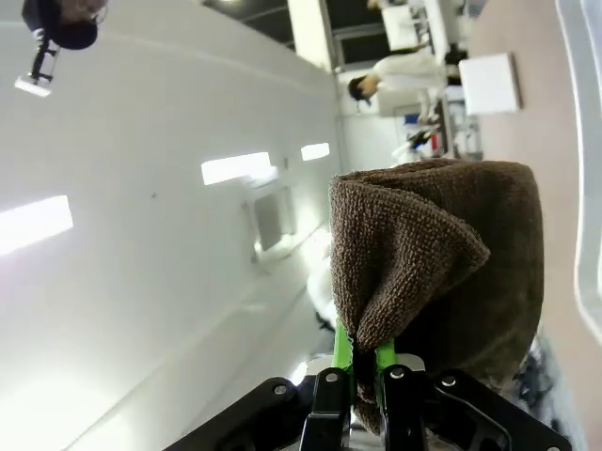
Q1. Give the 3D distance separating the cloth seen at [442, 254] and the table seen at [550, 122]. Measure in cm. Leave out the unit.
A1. 41.8

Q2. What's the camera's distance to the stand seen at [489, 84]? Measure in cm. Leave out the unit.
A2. 50.4

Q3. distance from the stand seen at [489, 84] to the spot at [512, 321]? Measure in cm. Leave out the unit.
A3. 54.8

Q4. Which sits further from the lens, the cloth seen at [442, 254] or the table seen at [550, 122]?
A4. table

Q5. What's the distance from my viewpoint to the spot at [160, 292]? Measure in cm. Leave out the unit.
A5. 208.6

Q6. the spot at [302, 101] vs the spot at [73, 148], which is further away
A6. spot at [302, 101]

